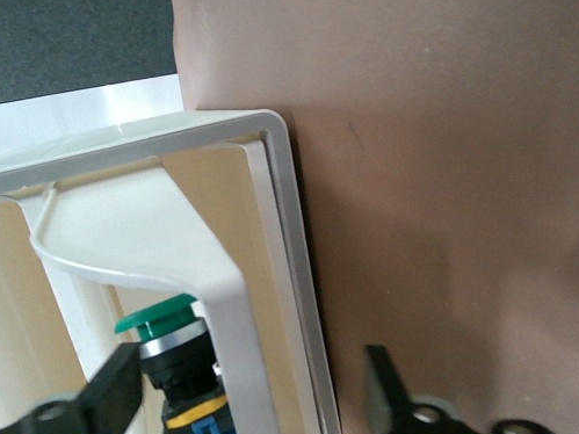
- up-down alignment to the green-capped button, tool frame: 1.6 centimetres up
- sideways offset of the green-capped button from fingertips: 3.4 centimetres to the left
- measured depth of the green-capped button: 18.1 centimetres
